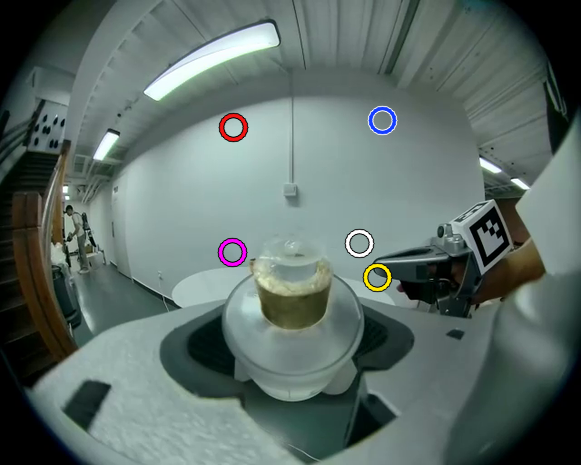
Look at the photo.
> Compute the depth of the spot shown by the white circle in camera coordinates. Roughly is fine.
36 in
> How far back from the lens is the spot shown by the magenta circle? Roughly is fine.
43 in
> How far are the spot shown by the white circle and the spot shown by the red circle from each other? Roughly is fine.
57 in
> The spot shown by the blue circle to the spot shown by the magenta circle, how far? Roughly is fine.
64 in
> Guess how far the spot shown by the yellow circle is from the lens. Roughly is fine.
35 in
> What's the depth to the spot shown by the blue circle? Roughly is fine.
30 in
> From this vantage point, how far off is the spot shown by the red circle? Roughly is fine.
40 in
